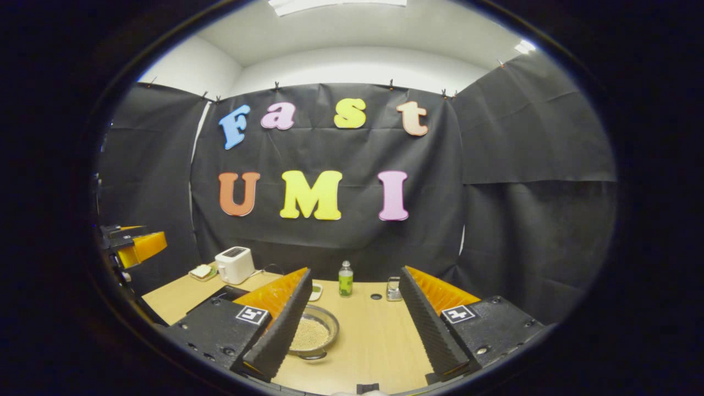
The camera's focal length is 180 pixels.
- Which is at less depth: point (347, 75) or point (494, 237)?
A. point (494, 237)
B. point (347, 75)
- A. point (494, 237)
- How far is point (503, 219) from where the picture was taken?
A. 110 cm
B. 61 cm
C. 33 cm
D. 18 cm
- B. 61 cm
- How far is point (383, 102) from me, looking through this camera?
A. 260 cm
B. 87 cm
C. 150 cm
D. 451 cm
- B. 87 cm
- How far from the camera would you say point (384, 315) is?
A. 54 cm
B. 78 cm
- A. 54 cm
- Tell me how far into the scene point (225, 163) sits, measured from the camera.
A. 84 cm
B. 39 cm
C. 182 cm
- A. 84 cm
